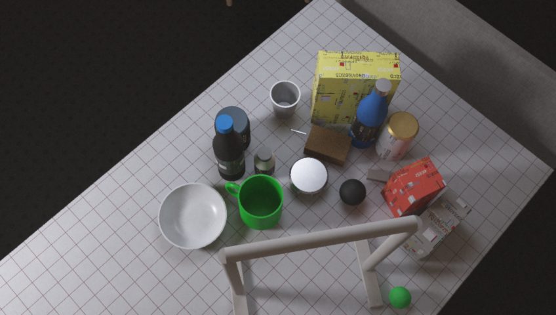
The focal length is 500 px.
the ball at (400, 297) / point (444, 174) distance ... 30.4 cm
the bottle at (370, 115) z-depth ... 98.4 cm
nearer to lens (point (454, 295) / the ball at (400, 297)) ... the ball at (400, 297)
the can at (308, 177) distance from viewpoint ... 105.5 cm
